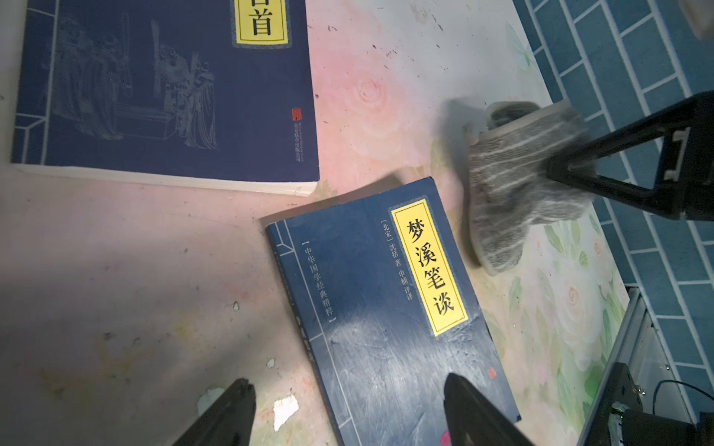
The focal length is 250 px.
wrist cam up-down from the tool axis to the grey cloth seen at <517, 199> (inches; positive means up):
0.8
the book seen at <390, 318> forward distance from tips along the tool axis (inches):
2.4
forward fingertip travel left to the grey cloth seen at <517, 199> (inches):
5.5
sideways alignment to the book seen at <390, 318> (inches; count right as positive):
1.1
lateral gap from the jaws to the grey cloth seen at <517, 199> (inches; use signs: + is right):
5.6
